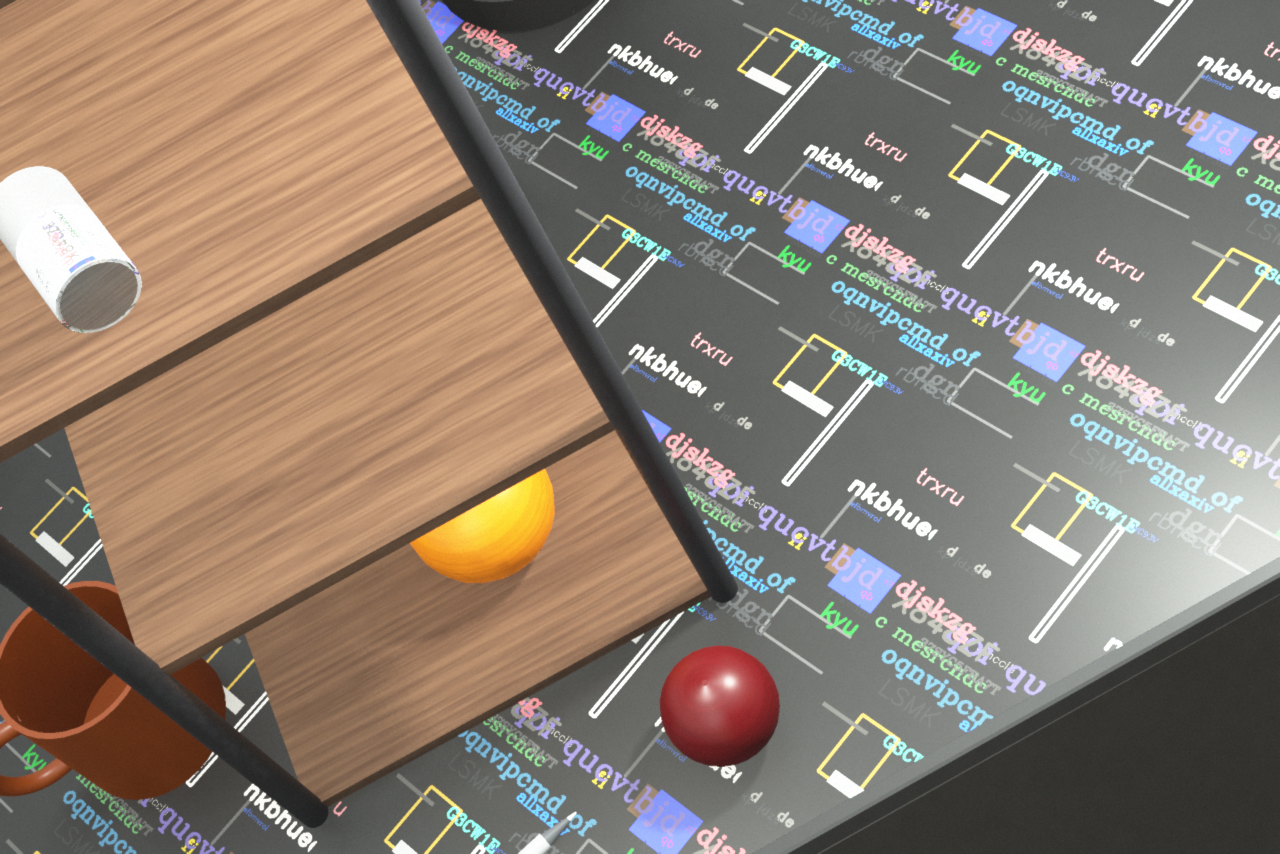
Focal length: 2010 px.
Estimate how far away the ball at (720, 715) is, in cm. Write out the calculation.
True size: about 5.5 cm
Endpoints: (720, 646), (720, 766)
Apparent size = 766 - 646 = 120 px
Distance = focal length * true size / apparent size = 2010 * 5.5 / 120 = 92.1 cm
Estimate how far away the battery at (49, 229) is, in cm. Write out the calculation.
True size: about 6.9 cm
Endpoints: (9, 176), (118, 321)
Apparent size = sqrt((118 - 9)^2 + (321 - 176)^2) = 181 px
Distance = focal length * true size / apparent size = 2010 * 6.9 / 181 = 76.6 cm
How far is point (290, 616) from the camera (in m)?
1.066
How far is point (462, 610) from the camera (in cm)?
103.9
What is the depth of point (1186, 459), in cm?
97.7
